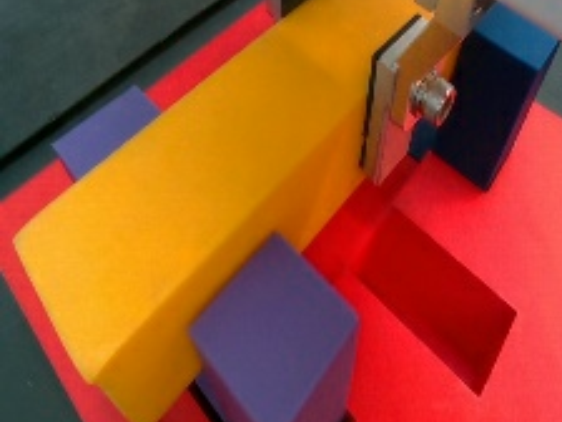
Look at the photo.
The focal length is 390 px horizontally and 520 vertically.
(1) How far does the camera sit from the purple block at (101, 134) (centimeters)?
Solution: Roughly 12.5 cm.
